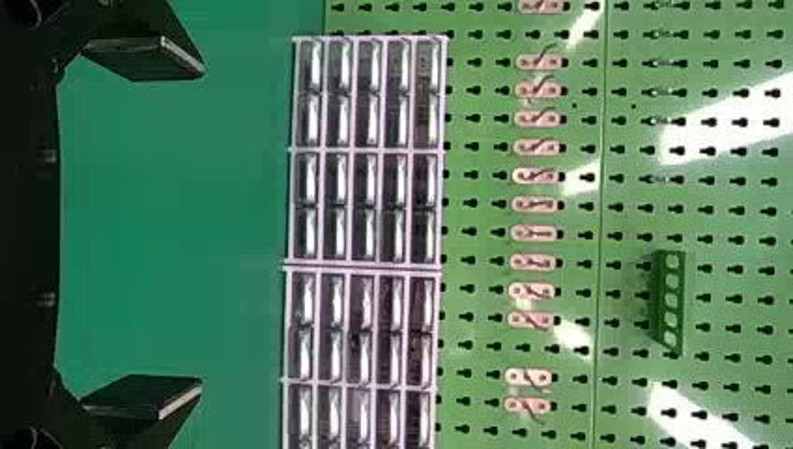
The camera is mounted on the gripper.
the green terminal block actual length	6.2 inches
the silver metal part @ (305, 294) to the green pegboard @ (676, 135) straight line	26.4 inches
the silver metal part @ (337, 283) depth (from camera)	22.7 inches
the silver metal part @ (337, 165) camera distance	22.8 inches
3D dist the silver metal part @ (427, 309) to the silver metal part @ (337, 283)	5.2 inches
